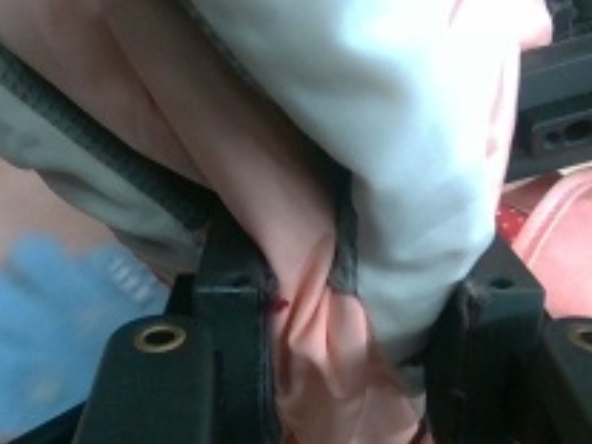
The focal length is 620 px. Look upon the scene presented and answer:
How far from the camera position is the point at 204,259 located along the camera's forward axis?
0.273 feet

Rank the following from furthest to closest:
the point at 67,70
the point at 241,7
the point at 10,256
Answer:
the point at 10,256 → the point at 67,70 → the point at 241,7

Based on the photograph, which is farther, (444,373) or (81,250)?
(81,250)

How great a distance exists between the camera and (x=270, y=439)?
86 mm

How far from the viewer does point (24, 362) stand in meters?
0.22

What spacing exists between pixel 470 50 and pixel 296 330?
0.138ft

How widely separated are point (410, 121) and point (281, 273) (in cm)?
2.8

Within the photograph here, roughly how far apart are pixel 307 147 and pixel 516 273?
3.1 centimetres

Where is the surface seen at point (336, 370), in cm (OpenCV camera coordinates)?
(0.6, 2.1, 8.6)

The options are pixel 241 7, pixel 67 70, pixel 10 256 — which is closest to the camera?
pixel 241 7

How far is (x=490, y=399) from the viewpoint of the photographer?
8.0 centimetres

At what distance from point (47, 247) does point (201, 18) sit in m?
0.20

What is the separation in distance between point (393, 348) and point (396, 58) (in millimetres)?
42

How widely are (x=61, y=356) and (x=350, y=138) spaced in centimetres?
19.0

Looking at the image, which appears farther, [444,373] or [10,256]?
[10,256]

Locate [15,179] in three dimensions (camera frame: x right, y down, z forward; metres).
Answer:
(-0.119, -0.018, 0.260)

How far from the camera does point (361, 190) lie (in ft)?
0.24

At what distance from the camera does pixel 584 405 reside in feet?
0.20

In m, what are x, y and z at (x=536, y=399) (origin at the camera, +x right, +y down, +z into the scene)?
(0.028, 0.021, 0.074)

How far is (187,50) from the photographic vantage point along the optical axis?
75mm

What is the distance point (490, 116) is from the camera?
78mm

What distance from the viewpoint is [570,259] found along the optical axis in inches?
3.91

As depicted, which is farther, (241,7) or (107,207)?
(107,207)
